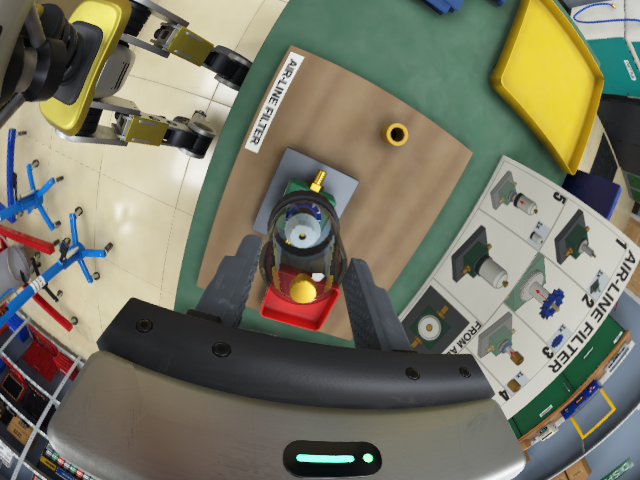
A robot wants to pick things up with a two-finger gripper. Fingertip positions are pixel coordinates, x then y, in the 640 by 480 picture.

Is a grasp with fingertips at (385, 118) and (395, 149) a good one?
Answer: Yes

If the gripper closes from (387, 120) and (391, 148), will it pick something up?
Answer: Yes

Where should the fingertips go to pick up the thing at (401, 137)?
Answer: [[390, 151], [392, 116]]

